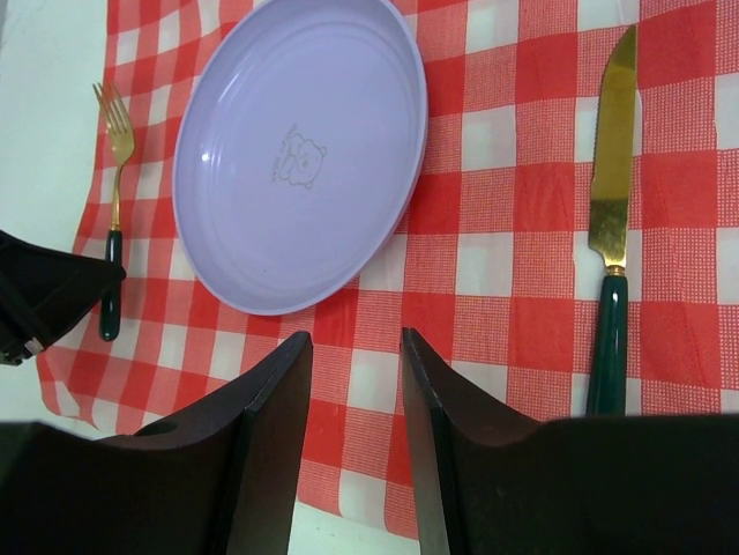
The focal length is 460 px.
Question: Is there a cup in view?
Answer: No, there is no cup in view.

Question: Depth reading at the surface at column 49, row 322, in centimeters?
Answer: around 28.1 cm

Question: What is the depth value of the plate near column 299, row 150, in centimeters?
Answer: around 29.1 cm

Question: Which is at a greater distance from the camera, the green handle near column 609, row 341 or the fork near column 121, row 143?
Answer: the fork

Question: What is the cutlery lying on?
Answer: It is lying on a red and white checked cloth.

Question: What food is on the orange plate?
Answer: The plate is light purple, and it's empty.

